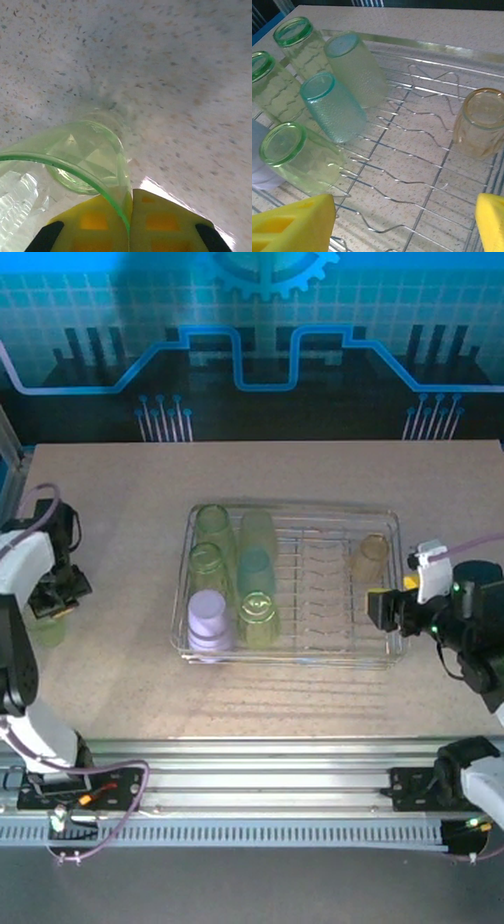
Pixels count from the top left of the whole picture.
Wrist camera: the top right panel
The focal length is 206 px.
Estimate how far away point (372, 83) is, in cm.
34.3
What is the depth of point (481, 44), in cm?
44.4
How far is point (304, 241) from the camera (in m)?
0.067
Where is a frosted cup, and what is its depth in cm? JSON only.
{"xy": [355, 63], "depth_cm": 30.4}
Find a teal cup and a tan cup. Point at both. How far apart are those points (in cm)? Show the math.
Teal cup: pixel (333, 105), depth ≈ 28.7 cm
Tan cup: pixel (484, 123), depth ≈ 23.0 cm
Gap in the image plane ≈ 19.1 cm
Depth gap = 28.7 - 23.0 = 5.7 cm
Total distance = sqrt(gap in the image plane^2 + depth gap^2) = sqrt(19.1^2 + 5.7^2) = 19.9 cm
